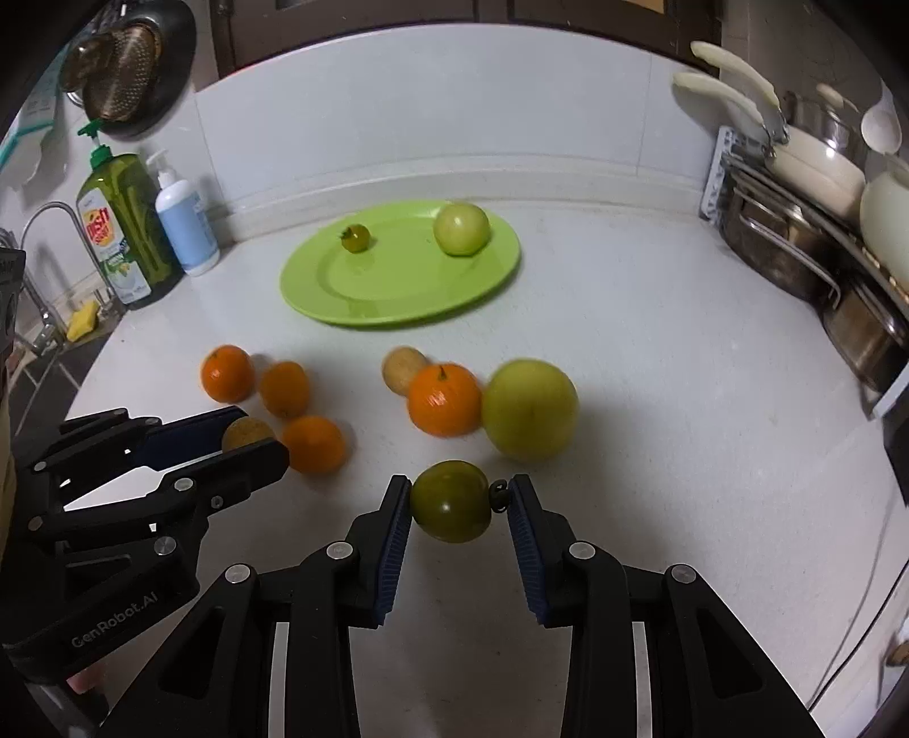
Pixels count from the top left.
Distance of the orange located at (x=443, y=395) from the lens? Reply in plain English.
Its depth is about 17.3 cm.

how wide the green apple located at (x=528, y=398) is? Reply in plain English.
I'd estimate 4.5 cm.

Camera-wise, the green apple located at (x=528, y=398) or the lime green plate, which is closer? Reply in plain English.
The green apple is closer to the camera.

Quick check: how far is the lime green plate located at (x=402, y=280) from the orange located at (x=443, y=395)? Reply in plain English.
They're about 15.4 cm apart.

